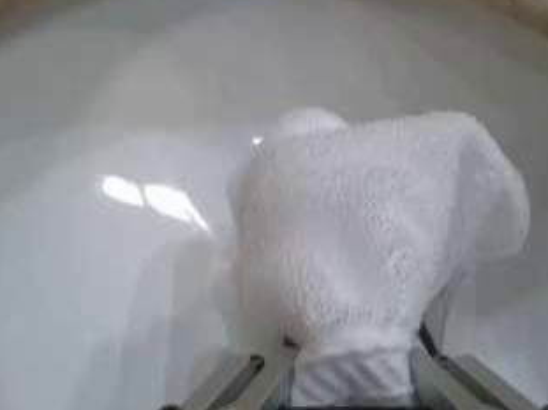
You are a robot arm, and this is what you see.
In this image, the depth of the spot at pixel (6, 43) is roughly 23.1 cm.
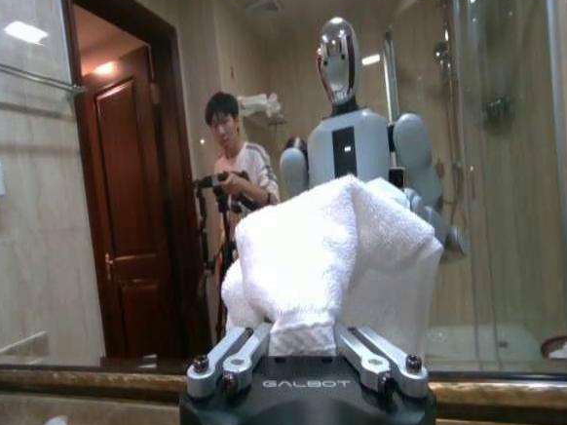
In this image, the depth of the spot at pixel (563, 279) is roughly 168.0 cm.
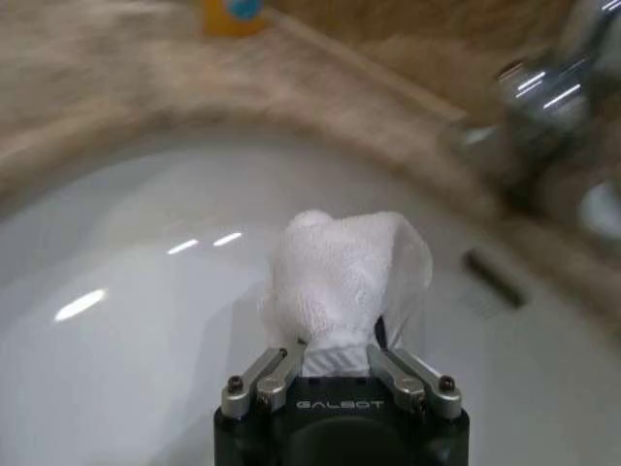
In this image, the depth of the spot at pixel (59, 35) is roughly 30.3 cm.
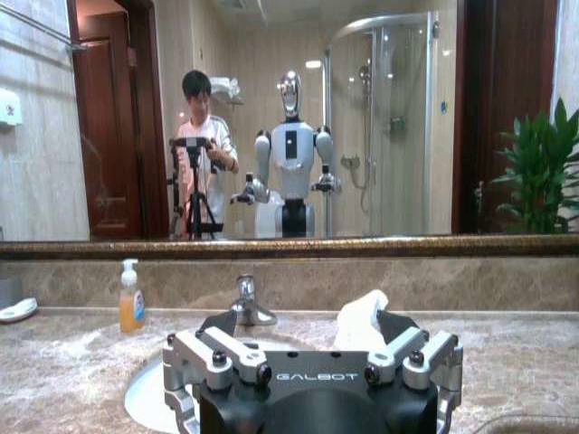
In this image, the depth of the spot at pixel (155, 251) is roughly 92.1 cm.
